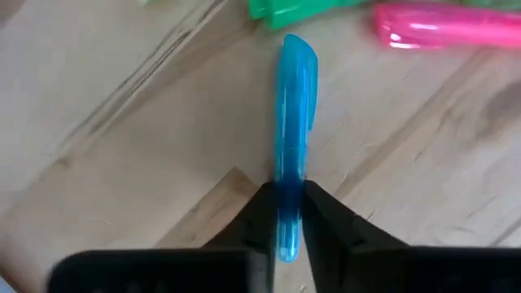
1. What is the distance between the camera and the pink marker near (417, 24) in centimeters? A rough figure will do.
8 centimeters
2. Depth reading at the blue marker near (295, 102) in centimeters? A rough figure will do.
8 centimeters
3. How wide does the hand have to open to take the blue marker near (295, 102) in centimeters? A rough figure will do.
1 centimeter
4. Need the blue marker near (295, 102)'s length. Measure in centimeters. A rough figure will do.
7 centimeters
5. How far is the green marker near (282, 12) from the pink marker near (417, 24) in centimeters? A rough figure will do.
4 centimeters
